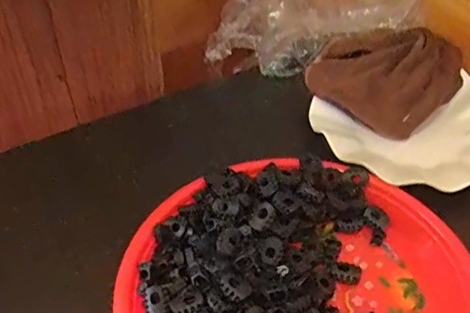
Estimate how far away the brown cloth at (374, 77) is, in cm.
49.5
